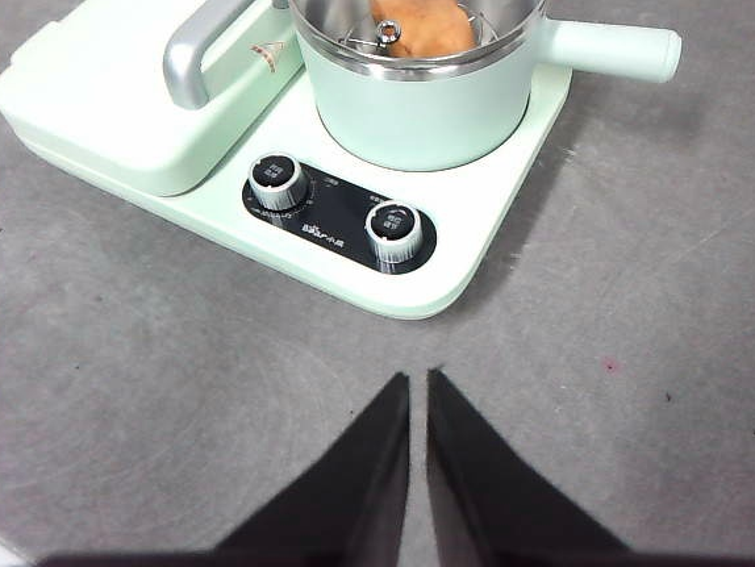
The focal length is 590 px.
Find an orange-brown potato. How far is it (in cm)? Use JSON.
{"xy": [418, 1], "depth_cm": 35.7}
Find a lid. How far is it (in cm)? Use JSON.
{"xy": [82, 92], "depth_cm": 39.5}
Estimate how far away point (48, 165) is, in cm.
48.4
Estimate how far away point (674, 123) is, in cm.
47.9
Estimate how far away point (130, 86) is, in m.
0.395
